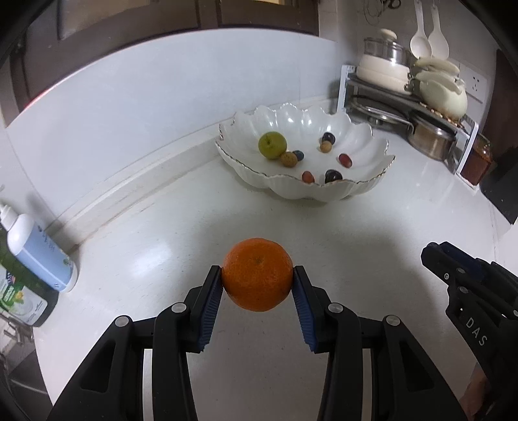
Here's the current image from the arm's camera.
How wide is the orange, so I know how far to open the claw? 0.040 m
Which would the camera see as farther away: the blueberry seen at (x=332, y=174) or the white scalloped bowl? the white scalloped bowl
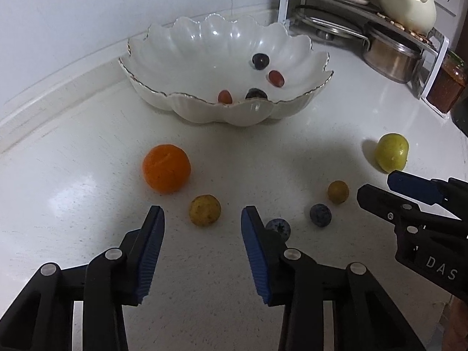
Which would the camera see as farther away: the yellow-green fruit seen at (x=393, y=145) or the white scalloped bowl? the white scalloped bowl
